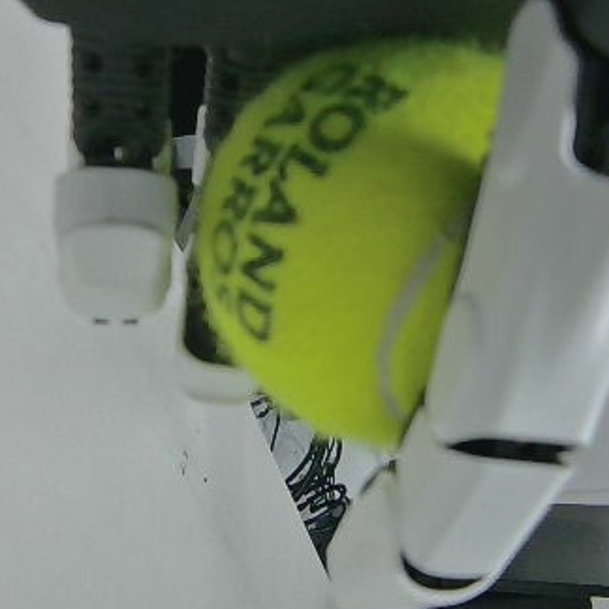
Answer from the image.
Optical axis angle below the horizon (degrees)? About 17 deg.
